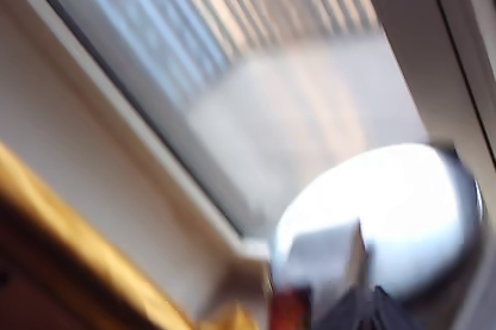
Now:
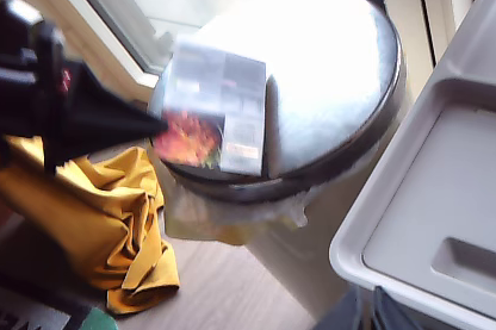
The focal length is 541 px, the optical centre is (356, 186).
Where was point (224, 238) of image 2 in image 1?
out of view
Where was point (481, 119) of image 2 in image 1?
out of view
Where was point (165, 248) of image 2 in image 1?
out of view
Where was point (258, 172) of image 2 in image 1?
hidden
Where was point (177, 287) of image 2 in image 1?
out of view
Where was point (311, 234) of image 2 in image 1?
out of view
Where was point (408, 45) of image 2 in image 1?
[480, 190]
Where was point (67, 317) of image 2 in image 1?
out of view
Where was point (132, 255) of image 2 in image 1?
out of view
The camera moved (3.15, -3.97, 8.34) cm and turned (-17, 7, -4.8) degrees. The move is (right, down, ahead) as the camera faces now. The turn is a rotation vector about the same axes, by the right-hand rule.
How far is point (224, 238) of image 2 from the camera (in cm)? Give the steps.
In image 1: out of view, so can't triangulate
Depth by eye ~ 58.3 cm
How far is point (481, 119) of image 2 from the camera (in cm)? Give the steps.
In image 1: out of view, so can't triangulate
Depth by eye ~ 47.9 cm
